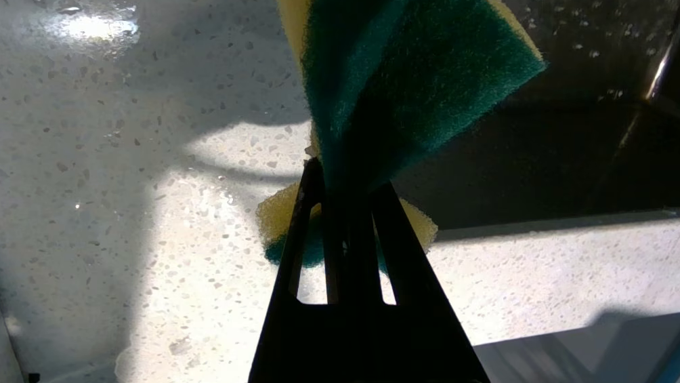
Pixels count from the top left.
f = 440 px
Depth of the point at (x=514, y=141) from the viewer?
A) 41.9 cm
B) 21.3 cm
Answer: A)
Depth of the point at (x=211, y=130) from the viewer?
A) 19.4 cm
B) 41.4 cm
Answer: A)
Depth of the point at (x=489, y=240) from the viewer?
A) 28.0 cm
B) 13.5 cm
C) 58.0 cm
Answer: A)
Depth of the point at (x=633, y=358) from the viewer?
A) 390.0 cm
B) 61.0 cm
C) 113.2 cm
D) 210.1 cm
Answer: B)
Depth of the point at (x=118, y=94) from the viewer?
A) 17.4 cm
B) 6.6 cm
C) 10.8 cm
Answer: A)
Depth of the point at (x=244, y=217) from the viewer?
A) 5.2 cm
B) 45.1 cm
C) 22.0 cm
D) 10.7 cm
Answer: C)
